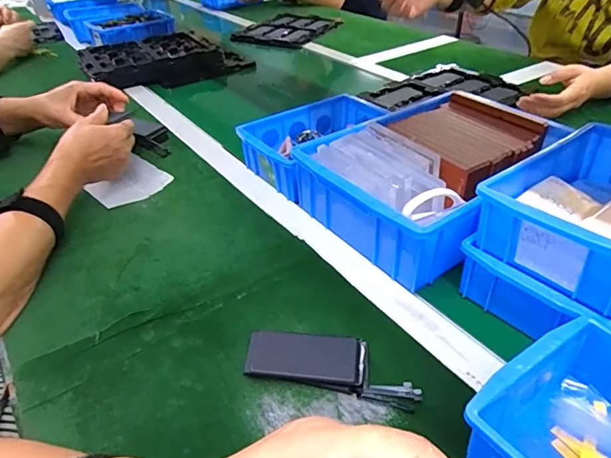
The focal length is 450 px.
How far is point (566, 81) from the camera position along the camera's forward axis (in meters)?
0.714

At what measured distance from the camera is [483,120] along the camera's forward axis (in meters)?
0.575

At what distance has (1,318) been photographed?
0.406m

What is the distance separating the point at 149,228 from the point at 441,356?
0.364 m

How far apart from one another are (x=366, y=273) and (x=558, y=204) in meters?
0.181

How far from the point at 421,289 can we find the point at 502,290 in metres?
0.079

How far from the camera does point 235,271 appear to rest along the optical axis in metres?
0.466

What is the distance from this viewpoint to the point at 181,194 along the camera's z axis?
1.995 feet

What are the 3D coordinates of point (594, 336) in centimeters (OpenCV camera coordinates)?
(20.5, 7.6, 32.0)

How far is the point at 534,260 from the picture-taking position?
1.170 ft

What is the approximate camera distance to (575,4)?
0.964 m

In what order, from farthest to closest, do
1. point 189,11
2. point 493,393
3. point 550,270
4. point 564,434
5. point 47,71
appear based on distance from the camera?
point 189,11
point 47,71
point 550,270
point 564,434
point 493,393

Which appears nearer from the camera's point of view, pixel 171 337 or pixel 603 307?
pixel 603 307

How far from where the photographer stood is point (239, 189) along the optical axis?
1.984ft

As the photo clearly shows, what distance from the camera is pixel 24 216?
0.459 m

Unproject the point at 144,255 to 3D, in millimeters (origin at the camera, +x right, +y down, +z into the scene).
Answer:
(-181, 30, 503)

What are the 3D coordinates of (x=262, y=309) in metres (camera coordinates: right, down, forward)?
(-0.040, 0.076, 0.427)

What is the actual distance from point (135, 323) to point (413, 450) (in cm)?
31.8

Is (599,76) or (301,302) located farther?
(599,76)

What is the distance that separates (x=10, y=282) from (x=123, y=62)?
70.5 cm

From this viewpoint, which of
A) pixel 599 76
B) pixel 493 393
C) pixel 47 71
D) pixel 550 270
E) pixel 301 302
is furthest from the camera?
pixel 47 71

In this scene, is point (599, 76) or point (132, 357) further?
point (599, 76)

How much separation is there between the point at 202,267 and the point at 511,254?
11.76 inches
